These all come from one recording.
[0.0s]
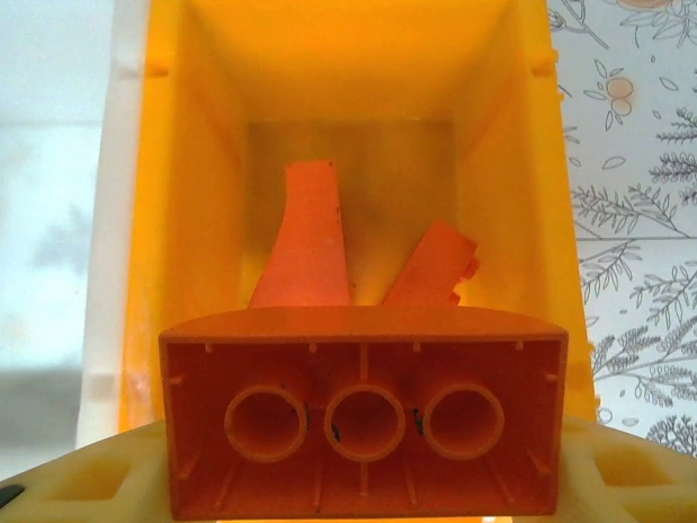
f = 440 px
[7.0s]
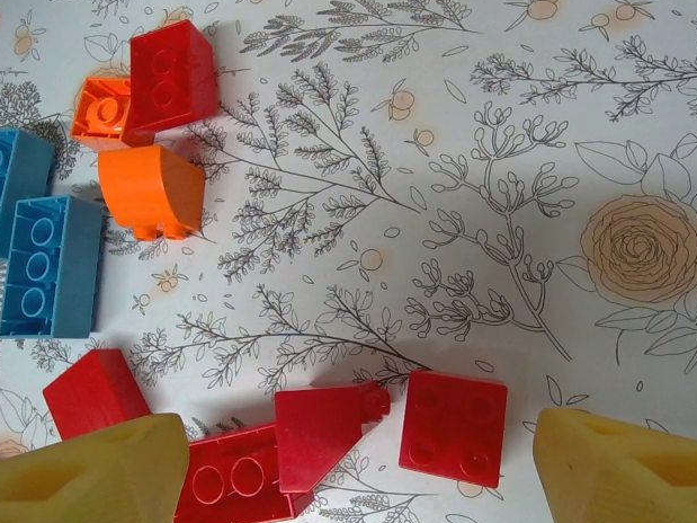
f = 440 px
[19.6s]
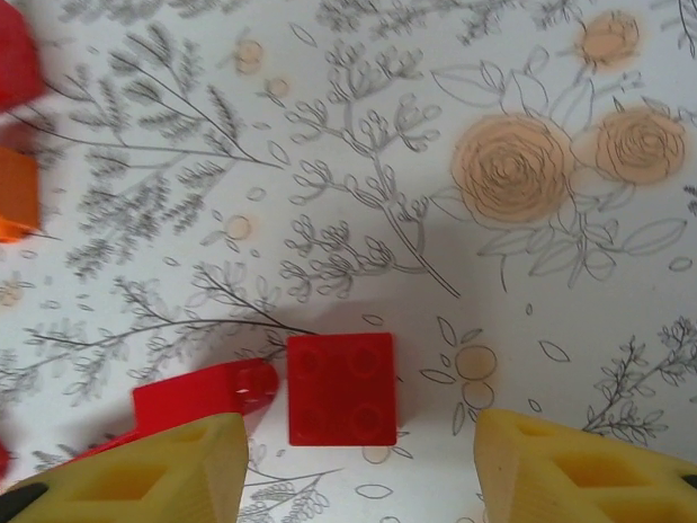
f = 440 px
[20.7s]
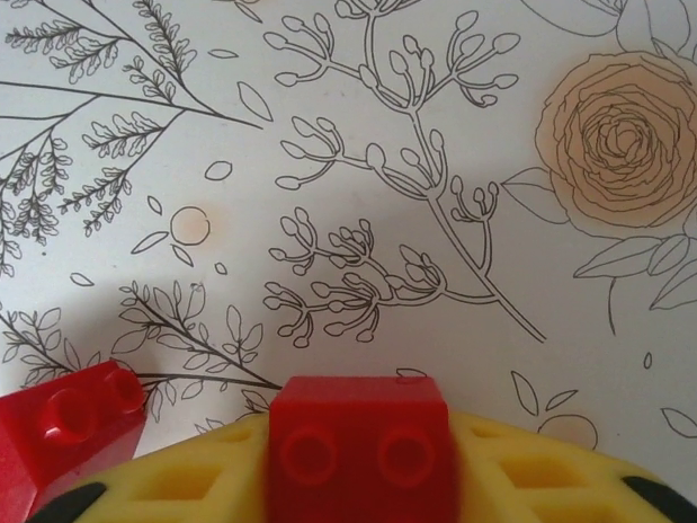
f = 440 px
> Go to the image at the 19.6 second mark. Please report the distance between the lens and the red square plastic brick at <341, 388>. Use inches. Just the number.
4.9
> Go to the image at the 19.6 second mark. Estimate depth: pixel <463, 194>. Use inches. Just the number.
5.8
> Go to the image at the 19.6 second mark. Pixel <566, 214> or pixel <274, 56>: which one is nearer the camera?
pixel <566, 214>
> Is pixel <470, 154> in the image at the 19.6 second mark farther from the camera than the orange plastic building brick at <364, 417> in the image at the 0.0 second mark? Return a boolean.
True
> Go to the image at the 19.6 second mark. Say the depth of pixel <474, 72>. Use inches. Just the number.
6.1
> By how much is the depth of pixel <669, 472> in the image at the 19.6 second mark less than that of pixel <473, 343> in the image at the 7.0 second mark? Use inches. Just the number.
3.9
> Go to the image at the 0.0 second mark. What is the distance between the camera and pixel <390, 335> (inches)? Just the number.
2.6
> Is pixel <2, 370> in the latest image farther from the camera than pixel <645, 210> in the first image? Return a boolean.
False
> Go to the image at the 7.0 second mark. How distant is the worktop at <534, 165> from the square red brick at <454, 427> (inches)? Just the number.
4.0
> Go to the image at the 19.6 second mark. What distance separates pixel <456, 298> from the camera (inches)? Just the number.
5.6
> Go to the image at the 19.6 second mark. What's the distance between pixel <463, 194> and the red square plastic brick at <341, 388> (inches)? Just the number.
3.0
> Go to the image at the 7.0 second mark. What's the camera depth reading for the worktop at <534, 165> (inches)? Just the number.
6.5
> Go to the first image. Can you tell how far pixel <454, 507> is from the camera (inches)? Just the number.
2.8
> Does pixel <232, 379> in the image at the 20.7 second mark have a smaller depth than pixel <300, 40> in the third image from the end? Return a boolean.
True
